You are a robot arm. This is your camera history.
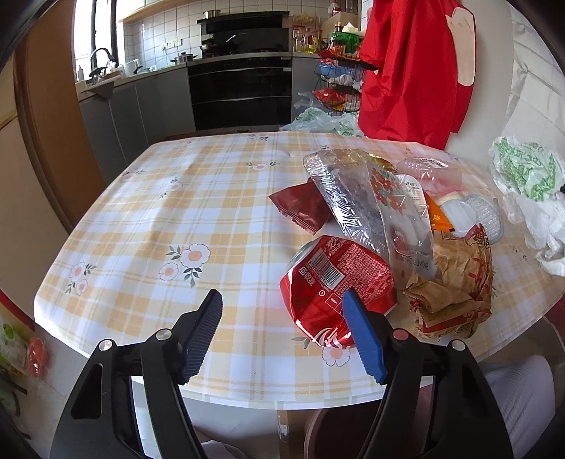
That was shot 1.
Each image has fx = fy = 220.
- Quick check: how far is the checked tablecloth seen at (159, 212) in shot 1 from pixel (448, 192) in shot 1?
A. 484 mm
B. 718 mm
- A.
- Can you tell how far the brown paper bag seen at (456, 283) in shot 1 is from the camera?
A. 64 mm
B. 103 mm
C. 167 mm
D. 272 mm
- C.
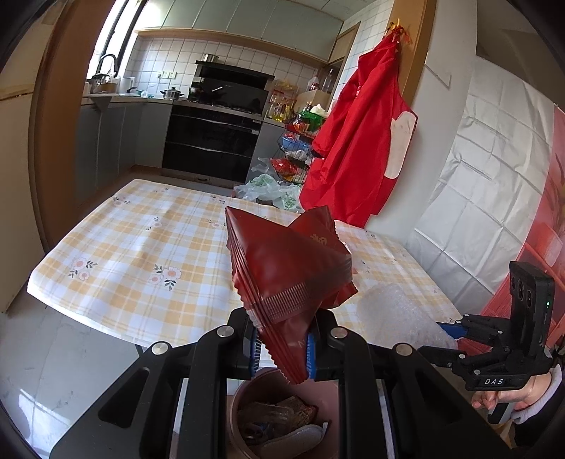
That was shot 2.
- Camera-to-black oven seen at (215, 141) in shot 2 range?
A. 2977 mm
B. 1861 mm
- B.
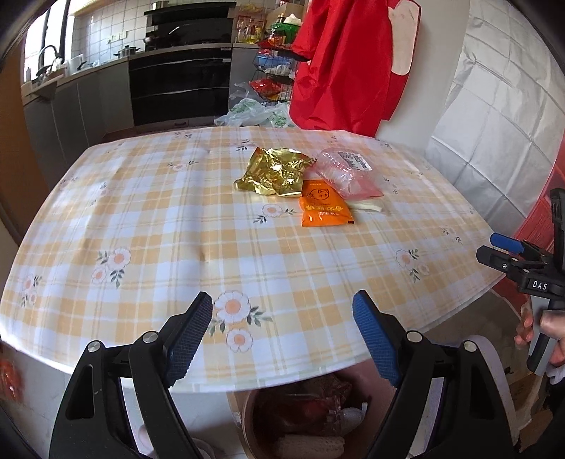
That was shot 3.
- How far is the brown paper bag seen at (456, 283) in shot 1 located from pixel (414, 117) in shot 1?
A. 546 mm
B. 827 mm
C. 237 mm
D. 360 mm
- A.
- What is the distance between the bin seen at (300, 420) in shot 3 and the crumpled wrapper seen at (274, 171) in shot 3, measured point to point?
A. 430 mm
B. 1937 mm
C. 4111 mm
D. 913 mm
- A.
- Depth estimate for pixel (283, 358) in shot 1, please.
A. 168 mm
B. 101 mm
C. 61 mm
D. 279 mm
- A.
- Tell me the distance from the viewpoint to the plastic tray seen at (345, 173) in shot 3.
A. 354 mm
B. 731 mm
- A.
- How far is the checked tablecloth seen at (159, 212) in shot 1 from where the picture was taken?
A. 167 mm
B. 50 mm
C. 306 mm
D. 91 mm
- C.
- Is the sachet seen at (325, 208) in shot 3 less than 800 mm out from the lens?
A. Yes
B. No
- A.
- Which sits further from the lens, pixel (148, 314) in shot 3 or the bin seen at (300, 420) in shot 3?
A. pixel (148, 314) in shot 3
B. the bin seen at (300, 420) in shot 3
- B.
